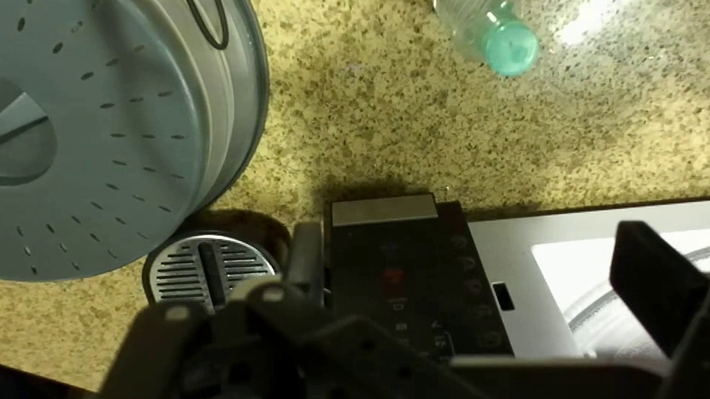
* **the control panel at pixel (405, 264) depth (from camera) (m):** 0.326
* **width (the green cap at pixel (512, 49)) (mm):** 25
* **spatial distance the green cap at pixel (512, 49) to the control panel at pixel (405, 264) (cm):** 14.7
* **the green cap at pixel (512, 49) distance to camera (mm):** 232
